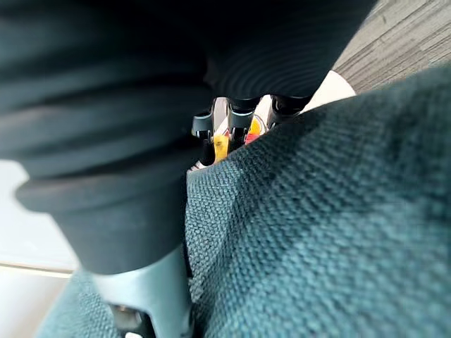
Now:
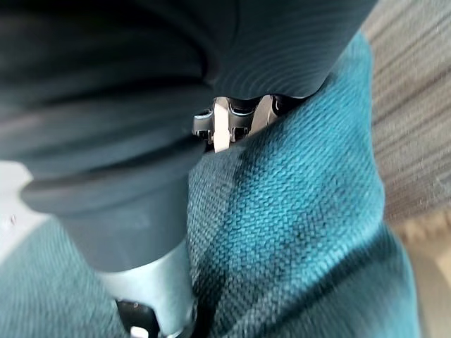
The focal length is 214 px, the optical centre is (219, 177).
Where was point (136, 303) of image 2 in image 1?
moved
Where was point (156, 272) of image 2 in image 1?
moved
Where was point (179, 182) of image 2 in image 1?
on the gripper
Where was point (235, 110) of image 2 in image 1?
on the gripper
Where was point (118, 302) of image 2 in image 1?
on the gripper
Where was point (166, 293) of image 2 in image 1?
moved
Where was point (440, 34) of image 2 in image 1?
out of view
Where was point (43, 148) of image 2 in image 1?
on the gripper
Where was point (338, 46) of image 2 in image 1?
on the gripper
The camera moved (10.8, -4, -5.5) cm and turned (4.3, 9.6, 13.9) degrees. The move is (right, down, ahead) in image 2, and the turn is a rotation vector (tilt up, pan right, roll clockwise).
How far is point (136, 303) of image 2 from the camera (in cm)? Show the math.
Same point in image 1: it moved, so can't triangulate
Depth by eye ≈ 6.8 cm
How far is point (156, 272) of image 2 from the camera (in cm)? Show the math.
Same point in image 1: it moved, so can't triangulate
Depth by eye ≈ 6.6 cm
